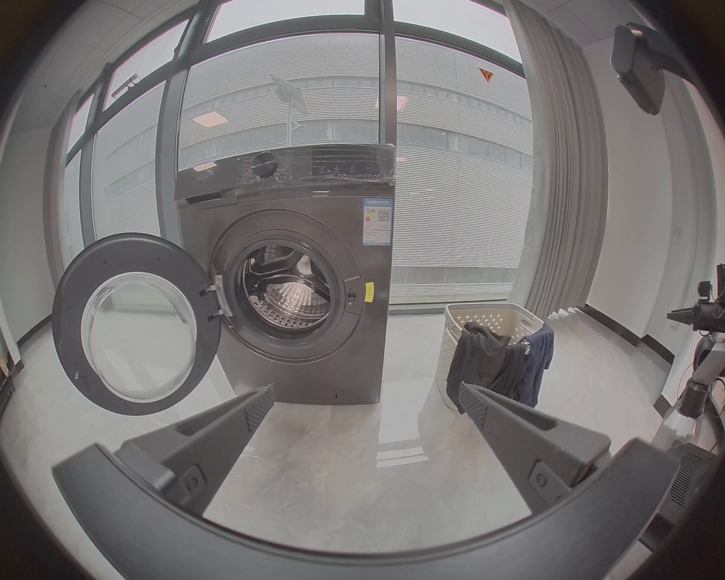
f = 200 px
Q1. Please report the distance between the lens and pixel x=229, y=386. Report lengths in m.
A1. From the viewpoint of this photo, pixel x=229, y=386 is 0.716 m away.

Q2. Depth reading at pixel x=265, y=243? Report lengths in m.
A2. From the lens, pixel x=265, y=243 is about 0.448 m away.

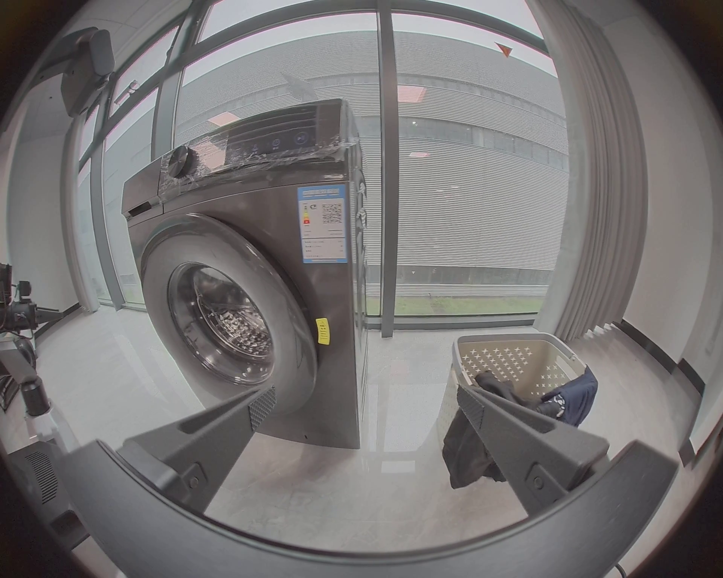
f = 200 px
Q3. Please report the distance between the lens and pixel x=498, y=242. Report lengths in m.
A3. From the viewpoint of this photo, pixel x=498, y=242 is 0.996 m away.

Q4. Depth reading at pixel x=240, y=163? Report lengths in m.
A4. From the lens, pixel x=240, y=163 is about 0.223 m away.

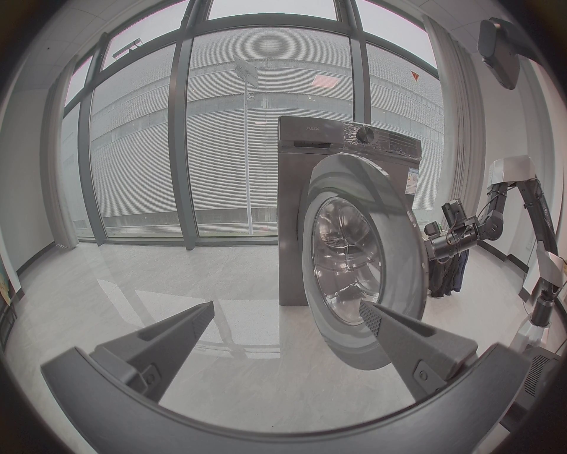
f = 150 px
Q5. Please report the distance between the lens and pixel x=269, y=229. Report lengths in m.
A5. From the viewpoint of this photo, pixel x=269, y=229 is 1.392 m away.

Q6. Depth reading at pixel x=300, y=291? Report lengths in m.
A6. From the lens, pixel x=300, y=291 is about 0.692 m away.

